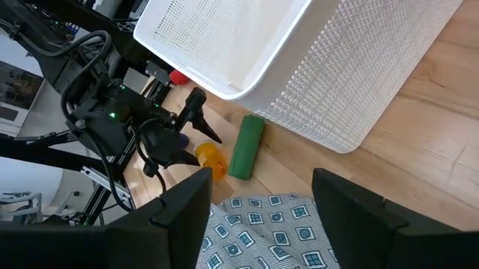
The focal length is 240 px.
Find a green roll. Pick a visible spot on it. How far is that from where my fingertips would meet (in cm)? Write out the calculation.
Where the fingertips would meet: pixel (263, 177), depth: about 10.9 cm
Green roll: pixel (247, 145), depth: about 39.9 cm
Ahead = object depth - fingertip depth = 39.9 - 10.9 = 29.0 cm
Right of the fingertips: about 0.1 cm
Down from the fingertips: about -0.4 cm
Distance = sqrt(ahead^2 + right^2 + down^2) = sqrt(29.0^2 + 0.1^2 + (-0.4)^2) = 29.0 cm
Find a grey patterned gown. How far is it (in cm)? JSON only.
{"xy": [265, 235], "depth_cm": 28.7}
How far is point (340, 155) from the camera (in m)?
0.321
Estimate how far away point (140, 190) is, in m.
0.636
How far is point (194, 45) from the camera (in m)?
0.408
